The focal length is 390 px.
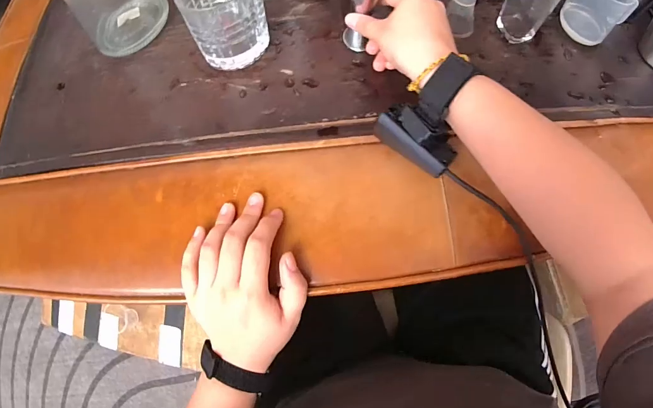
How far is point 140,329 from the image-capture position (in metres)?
0.768

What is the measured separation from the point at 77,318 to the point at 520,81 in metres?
1.036

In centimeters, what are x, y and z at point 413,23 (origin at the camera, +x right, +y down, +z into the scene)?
(6.8, -14.5, 28.2)

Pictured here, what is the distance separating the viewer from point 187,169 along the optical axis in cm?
35.2

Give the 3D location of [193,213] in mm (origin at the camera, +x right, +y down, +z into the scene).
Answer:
(-120, 10, 335)

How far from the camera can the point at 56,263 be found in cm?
33.6

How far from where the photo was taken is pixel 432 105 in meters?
0.268

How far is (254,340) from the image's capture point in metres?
0.295

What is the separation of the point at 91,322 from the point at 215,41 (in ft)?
2.584

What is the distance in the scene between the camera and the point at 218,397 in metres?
0.298

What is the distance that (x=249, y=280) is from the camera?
0.285 m

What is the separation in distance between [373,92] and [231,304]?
23.6cm

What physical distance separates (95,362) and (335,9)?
4.315 ft

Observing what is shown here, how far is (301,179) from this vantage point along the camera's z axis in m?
0.341

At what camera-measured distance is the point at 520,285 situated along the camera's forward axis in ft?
1.525

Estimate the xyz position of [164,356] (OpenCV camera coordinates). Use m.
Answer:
(-0.356, 0.331, 0.749)
